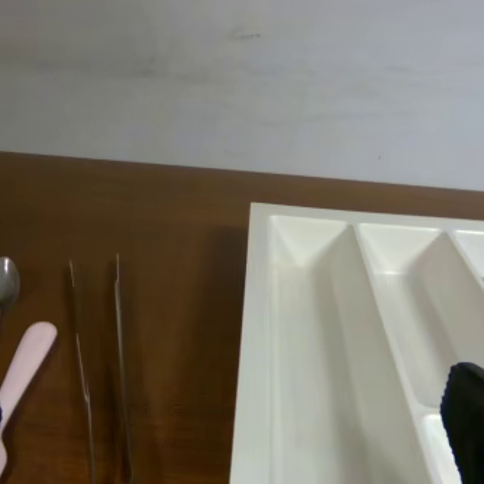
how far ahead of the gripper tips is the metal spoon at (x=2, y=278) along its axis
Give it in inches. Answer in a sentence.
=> Along where the gripper points, the separation between its tips and the metal spoon at (x=2, y=278) is 9.6 inches.
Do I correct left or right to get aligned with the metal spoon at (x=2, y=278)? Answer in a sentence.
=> To grasp the metal spoon at (x=2, y=278), the jaws have to slide left.
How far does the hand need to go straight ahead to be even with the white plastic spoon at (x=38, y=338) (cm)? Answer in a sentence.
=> Looking down the gripper's axis, the fingertips are behind the white plastic spoon at (x=38, y=338) by 19.3 centimetres.
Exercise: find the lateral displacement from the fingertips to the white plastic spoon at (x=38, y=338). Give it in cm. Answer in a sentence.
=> Centering the tool tip on the white plastic spoon at (x=38, y=338) calls for a sideways translation of 13.3 centimetres to the left.
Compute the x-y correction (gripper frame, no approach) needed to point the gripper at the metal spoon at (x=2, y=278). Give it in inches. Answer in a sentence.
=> To center the metal spoon at (x=2, y=278) on the tool axis, the gripper moves 7.0 inches to the left and 5.1 inches down.
